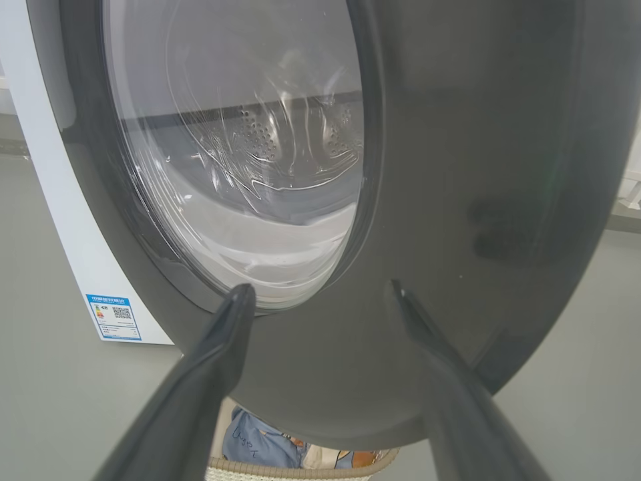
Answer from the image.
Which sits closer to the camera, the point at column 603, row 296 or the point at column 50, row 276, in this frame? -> point at column 50, row 276
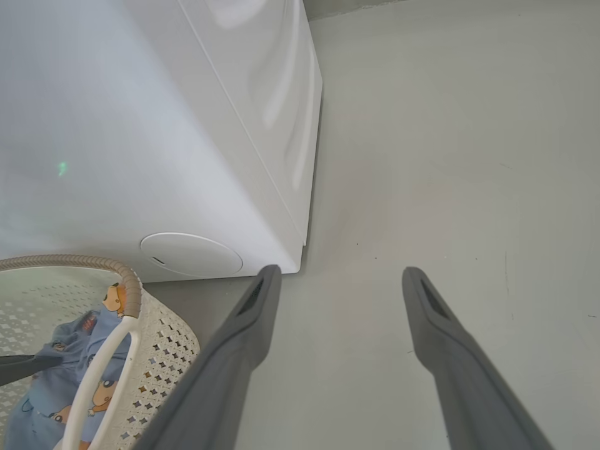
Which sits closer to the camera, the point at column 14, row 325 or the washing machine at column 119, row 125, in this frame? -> washing machine at column 119, row 125
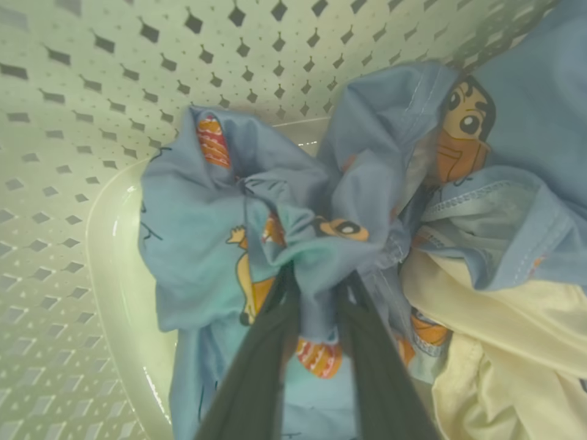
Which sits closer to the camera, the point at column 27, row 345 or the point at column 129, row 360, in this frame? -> point at column 27, row 345
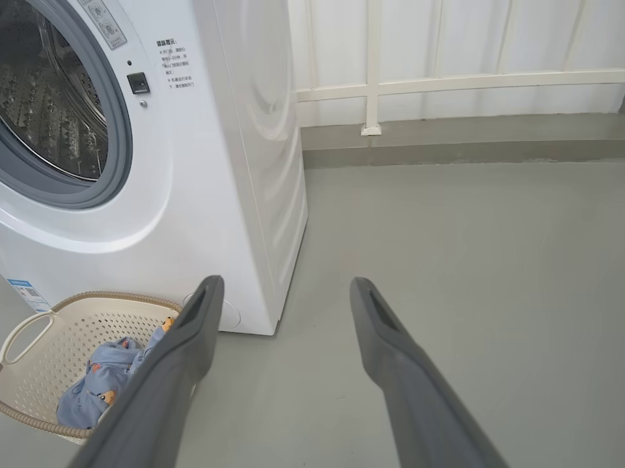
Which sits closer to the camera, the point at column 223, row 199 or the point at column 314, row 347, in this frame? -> point at column 223, row 199
